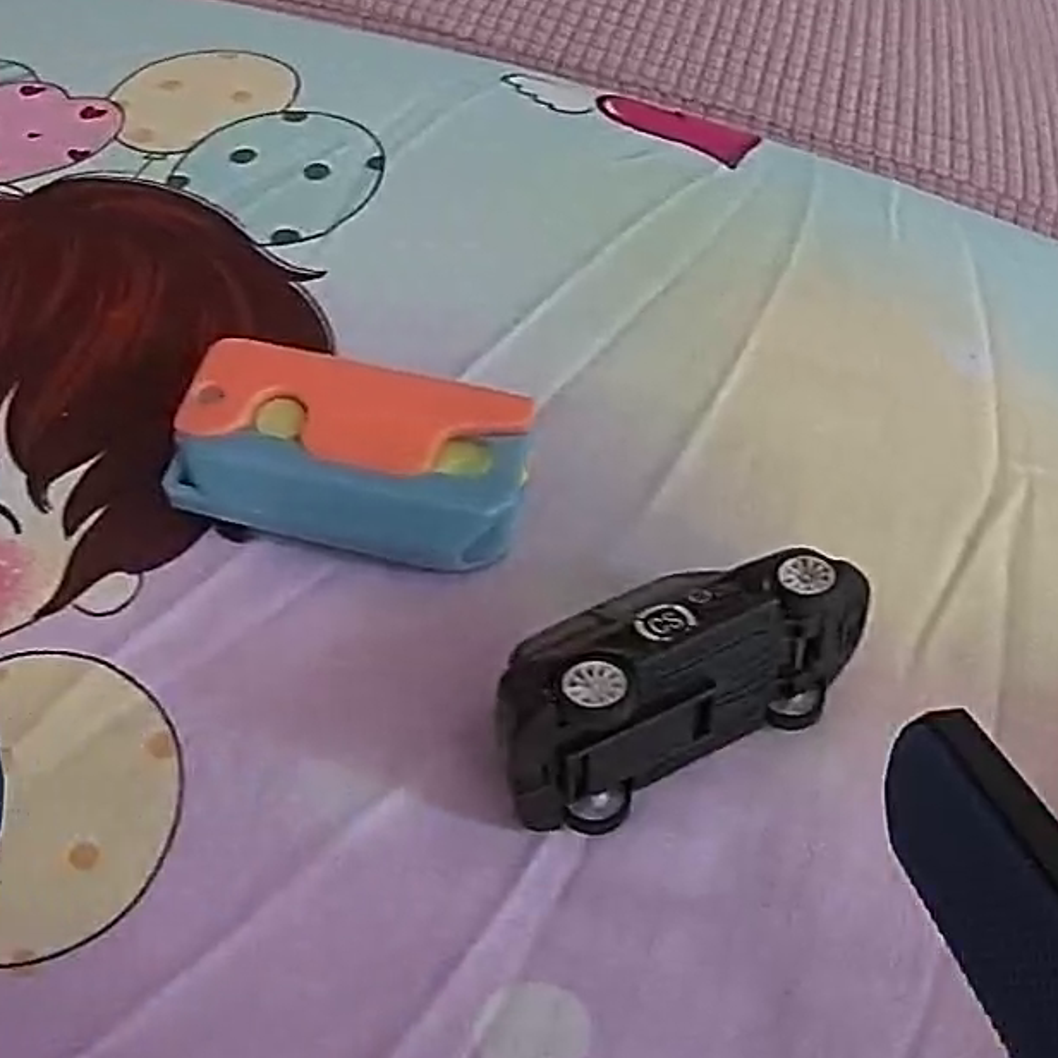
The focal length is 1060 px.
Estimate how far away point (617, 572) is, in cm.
20.7
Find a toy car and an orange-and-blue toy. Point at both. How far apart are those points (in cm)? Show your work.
Toy car: pixel (665, 674), depth ≈ 16.3 cm
Orange-and-blue toy: pixel (389, 464), depth ≈ 20.1 cm
Gap across the image ≈ 5.6 cm
Depth gap = 20.1 - 16.3 = 3.8 cm
Total distance = √(gap across the image² + depth gap²) = √(5.6² + 3.8²) = 6.8 cm
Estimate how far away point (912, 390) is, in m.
0.239
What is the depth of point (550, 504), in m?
0.217
